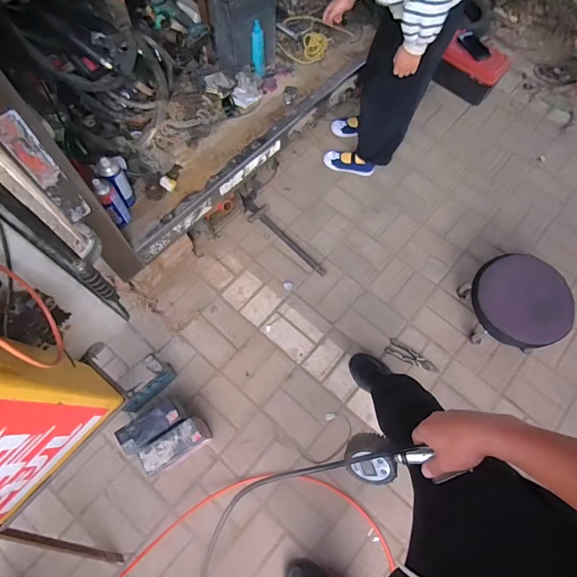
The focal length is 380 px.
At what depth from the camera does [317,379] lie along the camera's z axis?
1311 millimetres

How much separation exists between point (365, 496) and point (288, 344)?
55.2 centimetres

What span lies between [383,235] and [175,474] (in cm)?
113.4

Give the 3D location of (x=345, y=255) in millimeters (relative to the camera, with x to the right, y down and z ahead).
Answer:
(221, -127, 1486)

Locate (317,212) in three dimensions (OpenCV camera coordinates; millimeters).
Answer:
(116, -304, 1541)

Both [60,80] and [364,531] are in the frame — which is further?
[364,531]

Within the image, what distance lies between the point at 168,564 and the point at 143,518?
0.150 meters

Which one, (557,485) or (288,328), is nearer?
(557,485)

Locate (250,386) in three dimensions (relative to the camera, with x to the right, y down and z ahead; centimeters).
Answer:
(-13.0, 33.5, 129.8)

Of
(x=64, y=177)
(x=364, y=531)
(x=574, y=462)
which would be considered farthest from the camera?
(x=364, y=531)

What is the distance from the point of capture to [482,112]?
1.762m

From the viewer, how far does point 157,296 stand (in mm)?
1396

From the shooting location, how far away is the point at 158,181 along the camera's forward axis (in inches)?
47.30

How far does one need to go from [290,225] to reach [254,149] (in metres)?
0.328

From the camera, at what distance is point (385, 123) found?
133.5 cm

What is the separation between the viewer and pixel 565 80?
1.822m

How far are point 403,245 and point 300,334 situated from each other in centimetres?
55.5

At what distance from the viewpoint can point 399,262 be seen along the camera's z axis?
1492 mm

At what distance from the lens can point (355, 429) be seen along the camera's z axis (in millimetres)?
1225

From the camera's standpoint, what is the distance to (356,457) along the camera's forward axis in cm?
53.6

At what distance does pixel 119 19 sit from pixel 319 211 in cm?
87.0

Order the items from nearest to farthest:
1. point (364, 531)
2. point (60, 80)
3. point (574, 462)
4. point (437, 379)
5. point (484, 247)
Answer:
point (574, 462)
point (60, 80)
point (364, 531)
point (437, 379)
point (484, 247)

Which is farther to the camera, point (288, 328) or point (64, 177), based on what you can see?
point (288, 328)
